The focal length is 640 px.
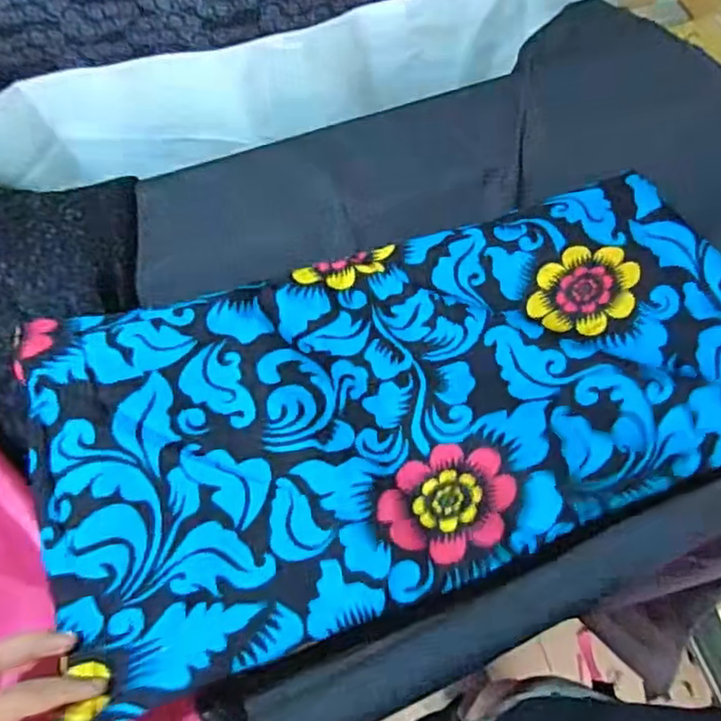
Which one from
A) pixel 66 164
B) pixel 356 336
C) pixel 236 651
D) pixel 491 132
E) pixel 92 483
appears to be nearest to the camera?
pixel 236 651

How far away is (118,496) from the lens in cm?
41.4

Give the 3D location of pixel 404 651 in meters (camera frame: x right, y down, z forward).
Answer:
(0.033, 0.192, 0.445)

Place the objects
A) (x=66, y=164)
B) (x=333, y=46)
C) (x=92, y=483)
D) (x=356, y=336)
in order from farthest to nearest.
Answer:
(x=66, y=164), (x=333, y=46), (x=356, y=336), (x=92, y=483)

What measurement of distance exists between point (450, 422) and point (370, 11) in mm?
549

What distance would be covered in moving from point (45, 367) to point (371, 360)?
0.687ft

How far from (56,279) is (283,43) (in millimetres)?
378

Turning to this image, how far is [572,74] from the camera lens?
580 mm

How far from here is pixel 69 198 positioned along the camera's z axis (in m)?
0.59

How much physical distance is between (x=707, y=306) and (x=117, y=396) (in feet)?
1.35

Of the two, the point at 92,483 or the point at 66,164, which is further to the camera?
the point at 66,164

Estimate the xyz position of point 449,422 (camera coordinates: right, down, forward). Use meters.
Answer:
(0.064, 0.042, 0.440)

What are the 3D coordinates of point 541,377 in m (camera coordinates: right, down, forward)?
(0.131, 0.012, 0.446)

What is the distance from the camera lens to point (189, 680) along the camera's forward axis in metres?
0.37

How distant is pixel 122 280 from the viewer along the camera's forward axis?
0.55 m

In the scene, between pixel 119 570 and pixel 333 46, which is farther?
pixel 333 46

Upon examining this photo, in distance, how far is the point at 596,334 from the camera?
459 millimetres

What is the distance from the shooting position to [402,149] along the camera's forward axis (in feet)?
1.93

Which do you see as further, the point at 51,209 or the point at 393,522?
the point at 51,209

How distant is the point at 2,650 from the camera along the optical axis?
1.228 ft

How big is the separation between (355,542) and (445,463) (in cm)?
7.6

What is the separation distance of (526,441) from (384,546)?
0.368ft

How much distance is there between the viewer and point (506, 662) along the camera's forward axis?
121.7cm
